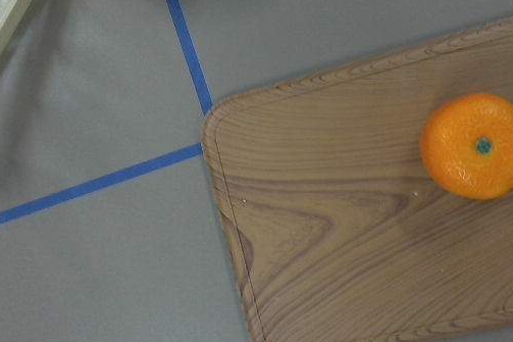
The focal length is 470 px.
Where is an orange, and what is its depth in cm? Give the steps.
Position in the image: (476, 142)
Edges: (454, 100), (502, 195)
Apparent size = sqrt((502 - 454)^2 + (195 - 100)^2) = 106 px
Real size ≈ 6.6 cm
Distance from the camera = focal length * real size / apparent size = 470 * 6.6 / 106 = 29.3 cm
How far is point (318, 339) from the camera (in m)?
0.350
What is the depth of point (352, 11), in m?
0.373
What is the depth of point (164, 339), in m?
0.380
